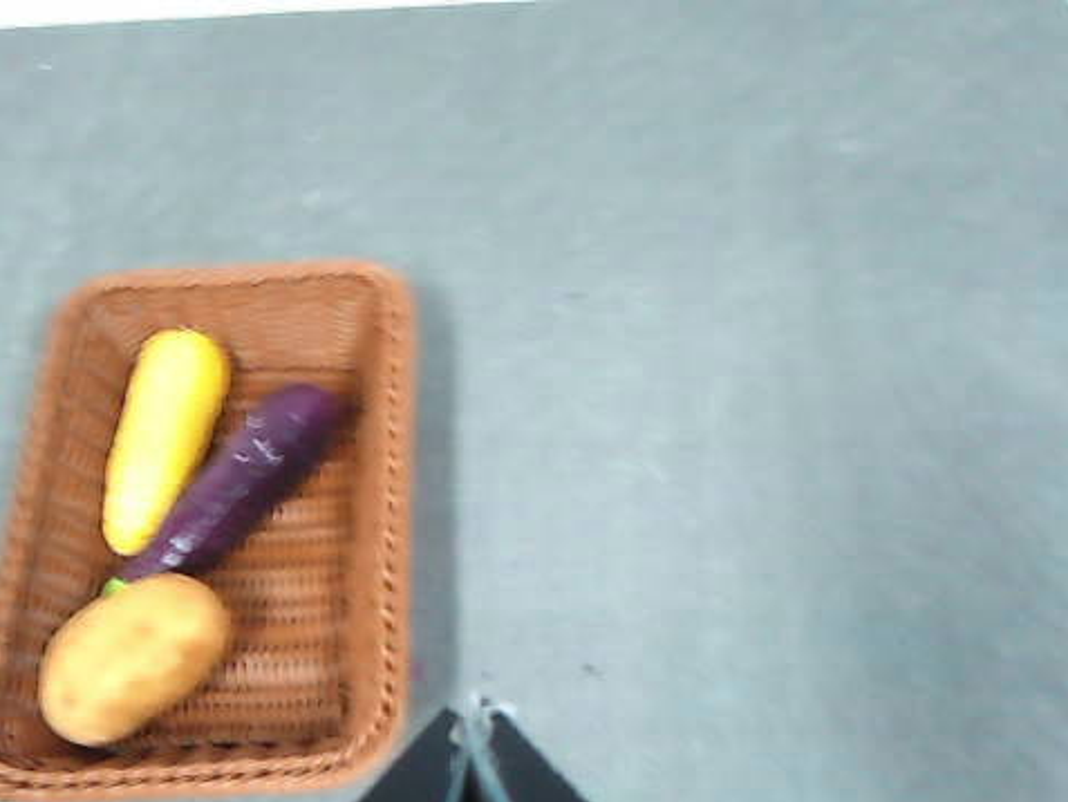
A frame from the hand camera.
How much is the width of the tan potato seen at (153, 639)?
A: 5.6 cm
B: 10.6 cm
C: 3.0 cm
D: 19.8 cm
A
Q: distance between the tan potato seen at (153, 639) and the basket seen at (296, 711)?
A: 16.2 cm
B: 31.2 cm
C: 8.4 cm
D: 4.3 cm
C
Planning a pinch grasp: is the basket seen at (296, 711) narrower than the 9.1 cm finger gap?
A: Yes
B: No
B
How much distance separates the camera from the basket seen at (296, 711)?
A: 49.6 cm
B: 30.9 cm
A
